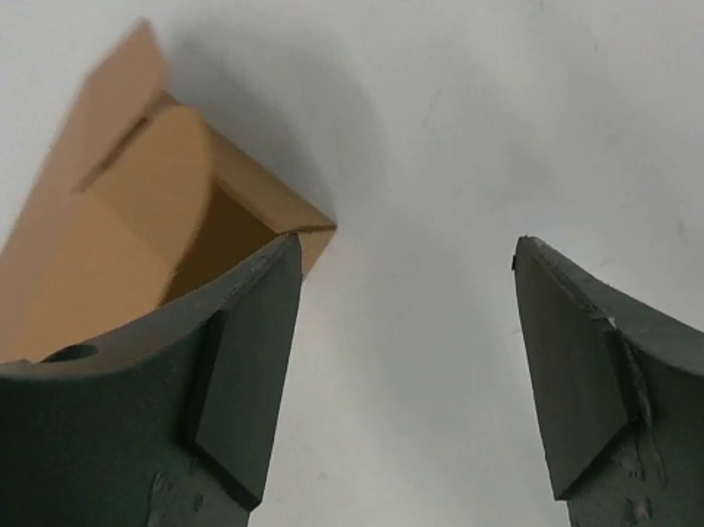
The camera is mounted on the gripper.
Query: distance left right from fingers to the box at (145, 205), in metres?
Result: 0.106 m left or so.
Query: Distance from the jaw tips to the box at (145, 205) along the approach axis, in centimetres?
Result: 5.6 cm more.
